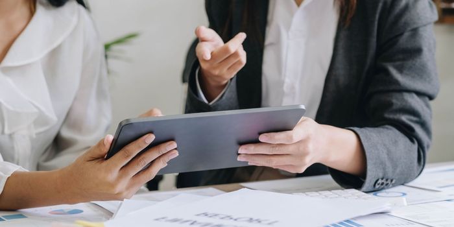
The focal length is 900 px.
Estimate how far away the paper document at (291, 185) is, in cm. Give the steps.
Edges: (247, 187), (334, 180)
Real size ≈ 14.9 cm
Apparent size = √((334 − 247)² + (187 − 180)²) = 87 px
Distance = focal length × real size ÷ apparent size = 900 × 14.9 ÷ 87 = 154.1 cm
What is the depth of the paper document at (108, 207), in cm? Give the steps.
Edges: (91, 202), (122, 202)
Real size ≈ 4.7 cm
Apparent size = 122 − 91 = 31 px
Distance = focal length × real size ÷ apparent size = 900 × 4.7 ÷ 31 = 136.5 cm
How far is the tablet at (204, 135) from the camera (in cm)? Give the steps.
Edges: (111, 142), (295, 126)
Real size ≈ 25.7 cm
Apparent size = √((295 − 111)² + (142 − 126)²) = 185 px
Distance = focal length × real size ÷ apparent size = 900 × 25.7 ÷ 185 = 125.0 cm
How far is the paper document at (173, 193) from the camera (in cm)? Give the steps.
Edges: (132, 198), (222, 191)
Real size ≈ 14.7 cm
Apparent size = √((222 − 132)² + (198 − 191)²) = 90 px
Distance = focal length × real size ÷ apparent size = 900 × 14.7 ÷ 90 = 147.0 cm
